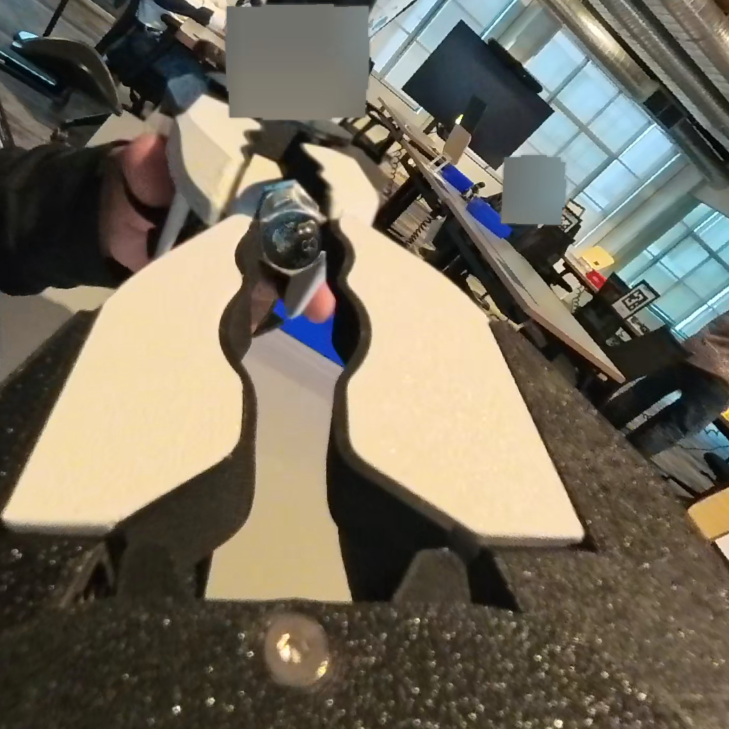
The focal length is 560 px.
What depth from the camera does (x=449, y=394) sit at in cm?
8.3

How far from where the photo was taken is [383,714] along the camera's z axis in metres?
0.052

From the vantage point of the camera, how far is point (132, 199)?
0.248 meters

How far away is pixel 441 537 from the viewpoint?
0.070 m

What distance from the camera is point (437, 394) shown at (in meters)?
0.082

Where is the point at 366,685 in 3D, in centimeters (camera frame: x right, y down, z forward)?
(-0.1, 2.5, 5.3)

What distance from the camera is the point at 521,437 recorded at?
0.258 feet

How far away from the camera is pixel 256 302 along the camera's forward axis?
0.204 m

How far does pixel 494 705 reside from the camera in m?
0.053

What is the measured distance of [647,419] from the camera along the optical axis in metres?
3.281
